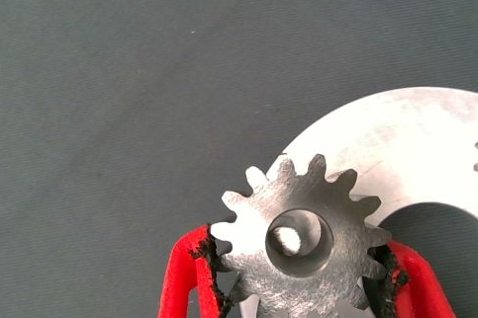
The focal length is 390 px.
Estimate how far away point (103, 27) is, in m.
0.16
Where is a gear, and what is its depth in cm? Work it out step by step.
Position in the image: (300, 236)
Edge pixels: (227, 267), (364, 225)
Size in pixels = √((364 − 227)² + (267 − 225)²) = 143 px
Physical size ≈ 3.2 cm
Distance from the camera = focal length × physical size / size in pixels = 390 × 3.2 / 143 = 8.7 cm
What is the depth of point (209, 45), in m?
0.16
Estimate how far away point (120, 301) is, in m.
0.14
